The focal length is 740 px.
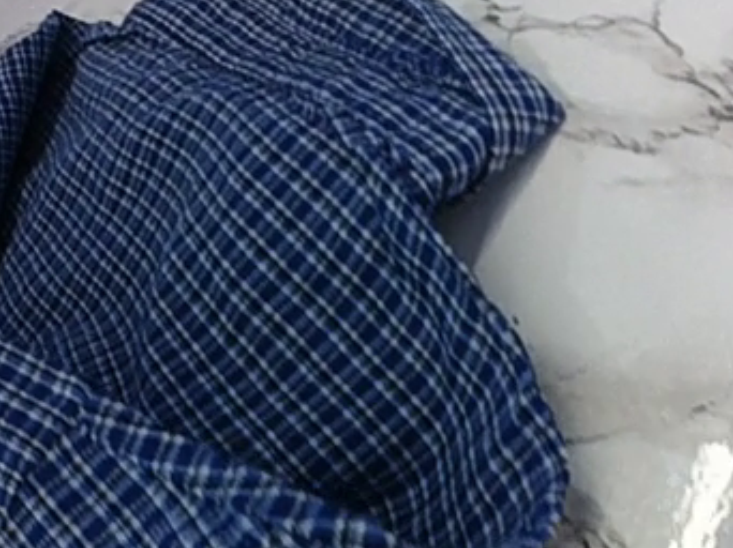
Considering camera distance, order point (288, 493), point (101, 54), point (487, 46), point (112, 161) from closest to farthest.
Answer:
point (288, 493)
point (487, 46)
point (112, 161)
point (101, 54)

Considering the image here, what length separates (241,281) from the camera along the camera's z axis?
0.555ft

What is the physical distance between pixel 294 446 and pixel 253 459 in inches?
0.41

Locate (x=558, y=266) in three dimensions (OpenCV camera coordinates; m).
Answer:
(0.043, -0.002, 0.163)

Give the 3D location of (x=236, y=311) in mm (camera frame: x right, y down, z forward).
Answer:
(-30, 9, 168)

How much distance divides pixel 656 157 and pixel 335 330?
0.085m

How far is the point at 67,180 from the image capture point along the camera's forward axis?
0.230 meters

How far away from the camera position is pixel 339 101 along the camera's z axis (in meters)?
0.175

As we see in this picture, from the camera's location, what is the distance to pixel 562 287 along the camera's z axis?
0.526ft

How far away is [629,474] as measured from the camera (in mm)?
136

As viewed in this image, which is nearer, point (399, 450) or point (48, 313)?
point (399, 450)

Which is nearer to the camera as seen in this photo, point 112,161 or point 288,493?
point 288,493

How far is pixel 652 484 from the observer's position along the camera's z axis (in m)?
0.134

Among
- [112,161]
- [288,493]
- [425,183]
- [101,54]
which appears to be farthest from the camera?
[101,54]

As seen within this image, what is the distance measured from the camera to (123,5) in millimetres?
309

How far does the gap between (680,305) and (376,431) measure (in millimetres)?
70

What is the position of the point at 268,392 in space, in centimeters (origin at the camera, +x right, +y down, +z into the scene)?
(-2.2, 2.6, 16.2)

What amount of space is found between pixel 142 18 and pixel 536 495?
214mm

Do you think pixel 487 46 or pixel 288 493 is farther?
pixel 487 46

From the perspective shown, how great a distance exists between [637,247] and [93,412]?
124 mm

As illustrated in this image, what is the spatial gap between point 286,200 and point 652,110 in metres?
0.091

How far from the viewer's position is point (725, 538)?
0.123 meters

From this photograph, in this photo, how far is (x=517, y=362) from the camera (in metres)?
0.146
